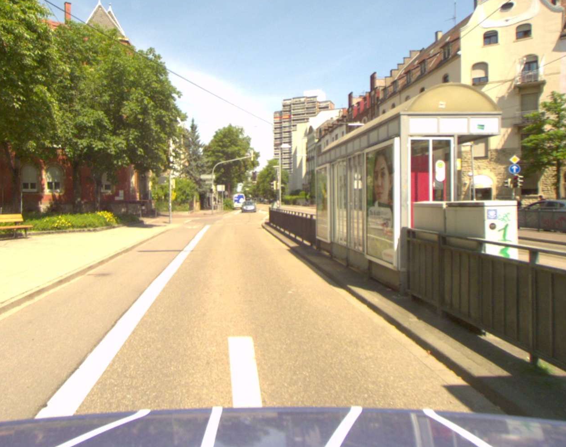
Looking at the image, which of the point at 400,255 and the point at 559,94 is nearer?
the point at 400,255

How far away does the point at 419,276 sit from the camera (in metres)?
5.55

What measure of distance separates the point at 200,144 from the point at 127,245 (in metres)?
44.5

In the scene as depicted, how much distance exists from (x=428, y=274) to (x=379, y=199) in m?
1.60

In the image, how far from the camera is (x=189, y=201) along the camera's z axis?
1787 inches

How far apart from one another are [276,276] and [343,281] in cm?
152

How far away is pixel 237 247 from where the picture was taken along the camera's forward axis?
45.4 ft

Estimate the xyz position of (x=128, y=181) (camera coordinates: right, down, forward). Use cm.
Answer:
(-1506, -398, 3758)

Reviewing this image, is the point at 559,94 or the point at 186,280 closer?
the point at 186,280

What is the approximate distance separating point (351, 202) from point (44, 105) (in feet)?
45.2

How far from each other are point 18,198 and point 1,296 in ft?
89.5

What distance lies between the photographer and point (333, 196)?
970 centimetres

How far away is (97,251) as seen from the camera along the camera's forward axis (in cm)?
1220

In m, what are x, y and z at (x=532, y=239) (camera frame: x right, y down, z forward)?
(8.24, 0.50, 15.64)

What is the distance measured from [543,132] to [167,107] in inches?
1199

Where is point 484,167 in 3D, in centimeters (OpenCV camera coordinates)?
(1802, -523, 4136)

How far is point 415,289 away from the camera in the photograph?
6037mm

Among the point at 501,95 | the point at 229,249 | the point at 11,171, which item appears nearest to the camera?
the point at 229,249

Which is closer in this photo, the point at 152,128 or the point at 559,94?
the point at 152,128

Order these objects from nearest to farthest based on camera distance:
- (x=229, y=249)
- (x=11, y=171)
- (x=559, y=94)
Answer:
(x=229, y=249) < (x=11, y=171) < (x=559, y=94)

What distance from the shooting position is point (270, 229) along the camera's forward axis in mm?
20292

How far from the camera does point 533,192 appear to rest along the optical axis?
40306 mm

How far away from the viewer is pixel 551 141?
34898mm
